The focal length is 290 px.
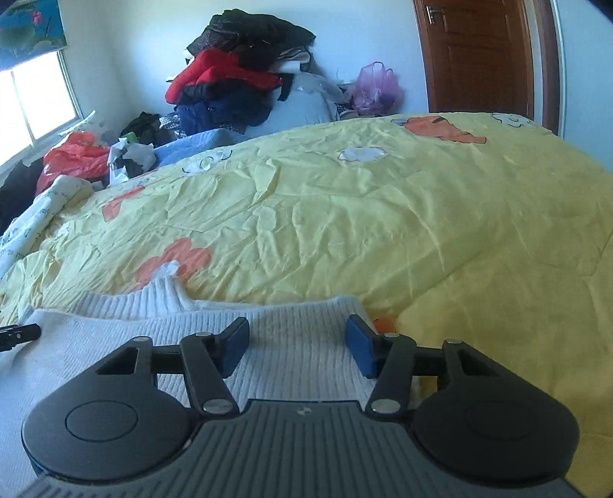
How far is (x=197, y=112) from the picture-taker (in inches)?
51.82

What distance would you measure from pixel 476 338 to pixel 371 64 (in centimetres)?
183.5

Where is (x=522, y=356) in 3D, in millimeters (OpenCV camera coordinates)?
(116, 53, 112)

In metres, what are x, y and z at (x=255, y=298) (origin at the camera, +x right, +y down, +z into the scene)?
(-0.034, 0.030, 0.201)

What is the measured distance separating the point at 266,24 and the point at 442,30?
1.19 metres

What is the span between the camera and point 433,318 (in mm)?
148

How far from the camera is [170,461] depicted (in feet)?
0.13

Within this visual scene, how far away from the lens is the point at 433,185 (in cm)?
25.1

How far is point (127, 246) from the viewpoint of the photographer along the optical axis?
322 millimetres

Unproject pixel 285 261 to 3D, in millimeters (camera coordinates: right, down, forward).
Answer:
(-14, 3, 224)

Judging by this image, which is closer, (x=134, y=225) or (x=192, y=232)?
(x=192, y=232)

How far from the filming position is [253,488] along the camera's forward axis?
35mm

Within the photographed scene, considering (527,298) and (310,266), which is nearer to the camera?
(527,298)

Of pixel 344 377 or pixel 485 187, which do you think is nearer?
pixel 344 377

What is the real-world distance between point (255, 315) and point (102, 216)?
451 mm

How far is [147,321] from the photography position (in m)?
0.17

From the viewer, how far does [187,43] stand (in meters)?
1.72

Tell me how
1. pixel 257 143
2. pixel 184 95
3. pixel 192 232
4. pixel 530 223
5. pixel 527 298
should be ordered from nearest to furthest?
pixel 527 298
pixel 530 223
pixel 192 232
pixel 257 143
pixel 184 95

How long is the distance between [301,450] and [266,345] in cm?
8.9

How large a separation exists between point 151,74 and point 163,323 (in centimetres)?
279.4

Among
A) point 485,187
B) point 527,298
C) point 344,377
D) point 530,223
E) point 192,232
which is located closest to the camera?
point 344,377

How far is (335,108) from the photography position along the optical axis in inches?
61.23

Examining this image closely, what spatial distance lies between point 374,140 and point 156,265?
336 mm
